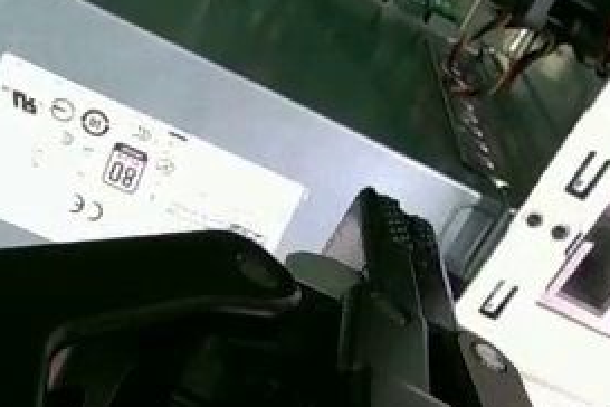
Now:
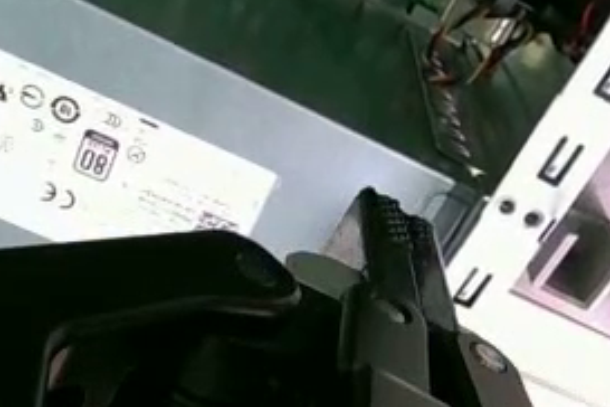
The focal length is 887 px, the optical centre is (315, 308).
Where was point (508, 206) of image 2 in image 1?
[535, 220]
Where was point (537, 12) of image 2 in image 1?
[565, 27]
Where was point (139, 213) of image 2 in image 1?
[166, 225]
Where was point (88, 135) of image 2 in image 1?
[117, 148]
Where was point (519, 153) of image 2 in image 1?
[547, 167]
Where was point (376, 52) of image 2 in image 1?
[397, 62]
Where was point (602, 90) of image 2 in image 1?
out of view
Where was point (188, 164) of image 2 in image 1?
[216, 176]
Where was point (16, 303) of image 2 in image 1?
on the gripper
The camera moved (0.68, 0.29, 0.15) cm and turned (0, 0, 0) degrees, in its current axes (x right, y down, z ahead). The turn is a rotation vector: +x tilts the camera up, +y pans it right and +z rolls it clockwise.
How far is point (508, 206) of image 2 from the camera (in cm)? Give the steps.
Same point in image 1: (535, 220)
Lens distortion: small
Corrected for the turn = (535, 220) rotated by (0, 0, 0) degrees = (535, 220)
Shift in x = 535 - 508 = 27 px
Pixels from centre = 535 - 315 = 220 px
Depth = (focal length × move right - pixels from centre × move ahead) / shift = (887 × 0.68 - 220 × 0.15) / 27 = (603.16 - 33) / 27 = 570.16 / 27 = 21.1 cm
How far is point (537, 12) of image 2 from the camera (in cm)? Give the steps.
Same point in image 1: (565, 27)
Lens distortion: small
Corrected for the turn = (565, 27) rotated by (0, 0, 0) degrees = (565, 27)
Shift in x = 565 - 537 = 28 px
Pixels from centre = 565 - 315 = 250 px
Depth = (focal length × move right - pixels from centre × move ahead) / shift = (887 × 0.68 - 250 × 0.15) / 28 = (603.16 - 37.5) / 28 = 565.66 / 28 = 20.2 cm
